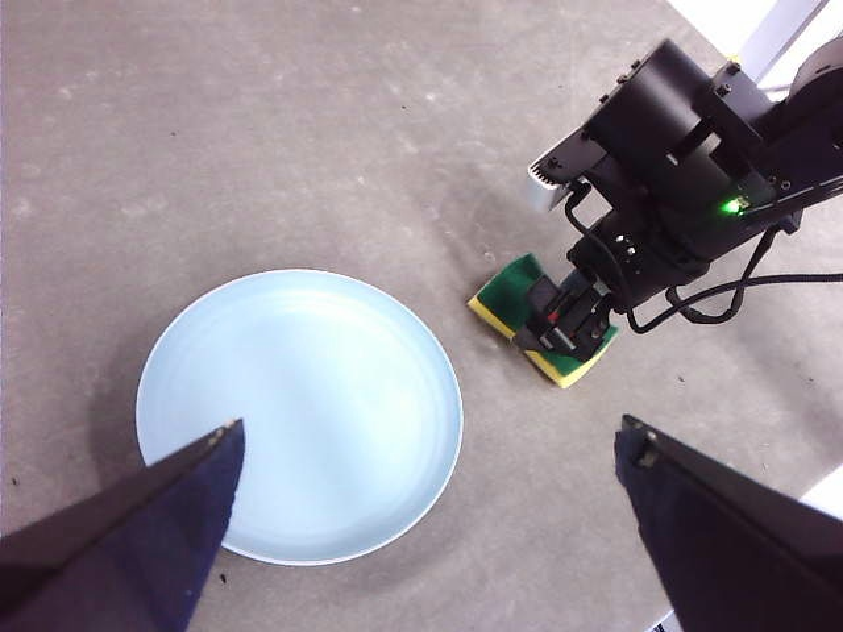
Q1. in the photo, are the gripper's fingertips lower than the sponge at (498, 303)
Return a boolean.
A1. True.

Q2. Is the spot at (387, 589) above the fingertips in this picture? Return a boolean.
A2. False.

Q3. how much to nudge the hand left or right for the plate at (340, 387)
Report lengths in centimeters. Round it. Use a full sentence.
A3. The lateral move that lines the hand up with the plate at (340, 387) is 6 centimeters left.

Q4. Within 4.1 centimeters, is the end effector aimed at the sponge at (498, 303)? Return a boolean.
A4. False

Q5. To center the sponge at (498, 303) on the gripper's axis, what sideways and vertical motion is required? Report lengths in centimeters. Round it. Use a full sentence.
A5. Aligning the claw with the sponge at (498, 303) in gripper coordinates takes 5 centimeters right and 8 centimeters down.

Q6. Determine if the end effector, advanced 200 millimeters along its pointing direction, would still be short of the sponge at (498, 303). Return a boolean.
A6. True

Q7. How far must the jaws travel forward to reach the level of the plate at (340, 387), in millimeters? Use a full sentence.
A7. Ignoring sideways offset, the plate at (340, 387) is ahead of the fingertips along the gripper's pointing direction by 249 millimeters.

